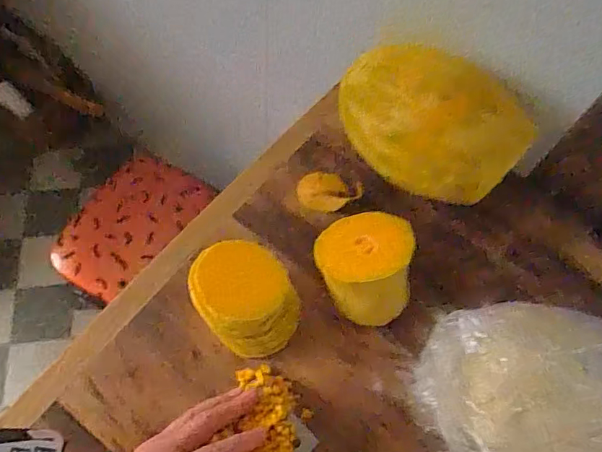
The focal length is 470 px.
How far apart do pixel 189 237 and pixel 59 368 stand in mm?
174

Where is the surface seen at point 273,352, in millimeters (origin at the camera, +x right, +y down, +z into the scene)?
(-26, 123, 459)

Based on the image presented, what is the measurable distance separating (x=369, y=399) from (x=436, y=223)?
0.201 m

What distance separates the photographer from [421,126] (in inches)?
17.79

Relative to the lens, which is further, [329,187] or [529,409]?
[329,187]

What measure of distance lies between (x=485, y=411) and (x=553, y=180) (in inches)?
12.08

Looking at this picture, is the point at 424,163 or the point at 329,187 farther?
the point at 329,187

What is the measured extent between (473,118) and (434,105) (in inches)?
1.48

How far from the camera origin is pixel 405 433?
1.444 feet

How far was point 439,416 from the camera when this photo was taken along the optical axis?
41.3cm

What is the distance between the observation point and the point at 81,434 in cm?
42.1

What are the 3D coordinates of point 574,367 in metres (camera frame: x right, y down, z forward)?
(0.226, 0.117, 0.391)

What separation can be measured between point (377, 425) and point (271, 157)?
1.031 ft

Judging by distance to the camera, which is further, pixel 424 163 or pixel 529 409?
pixel 424 163

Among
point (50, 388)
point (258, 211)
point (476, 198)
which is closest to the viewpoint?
point (50, 388)

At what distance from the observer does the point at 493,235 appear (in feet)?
1.768

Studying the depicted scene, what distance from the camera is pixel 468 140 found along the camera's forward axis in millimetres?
441

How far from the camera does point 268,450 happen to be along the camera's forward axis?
38.4 centimetres

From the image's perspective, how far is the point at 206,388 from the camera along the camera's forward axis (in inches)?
17.52

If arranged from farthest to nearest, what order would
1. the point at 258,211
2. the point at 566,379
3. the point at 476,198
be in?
the point at 258,211, the point at 476,198, the point at 566,379

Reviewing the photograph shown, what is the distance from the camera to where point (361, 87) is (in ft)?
1.583

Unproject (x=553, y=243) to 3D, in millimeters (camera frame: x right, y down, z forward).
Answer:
(293, 20, 548)

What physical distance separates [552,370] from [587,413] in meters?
0.040
